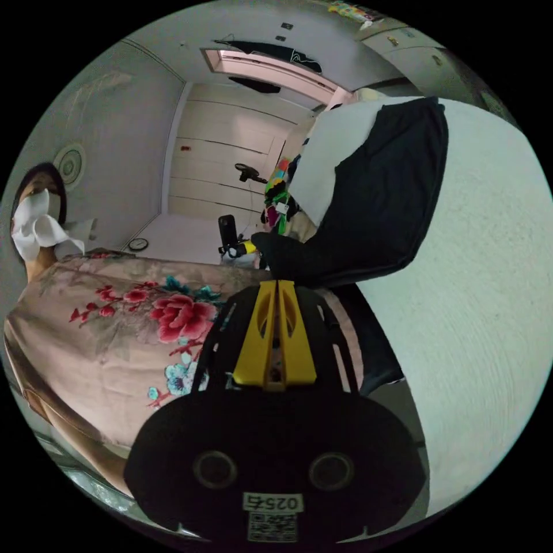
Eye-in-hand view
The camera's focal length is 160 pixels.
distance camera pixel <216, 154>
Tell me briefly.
Close to 7.7ft.
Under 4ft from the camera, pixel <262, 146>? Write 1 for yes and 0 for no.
0
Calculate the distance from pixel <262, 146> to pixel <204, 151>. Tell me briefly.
That's roughly 3.6ft.
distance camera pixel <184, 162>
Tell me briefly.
7.6ft or so.
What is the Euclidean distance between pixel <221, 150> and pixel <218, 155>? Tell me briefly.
It's about 0.4ft.
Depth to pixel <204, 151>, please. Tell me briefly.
Somewhere near 7.4ft.
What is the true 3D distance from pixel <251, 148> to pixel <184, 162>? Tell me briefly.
Close to 4.4ft.
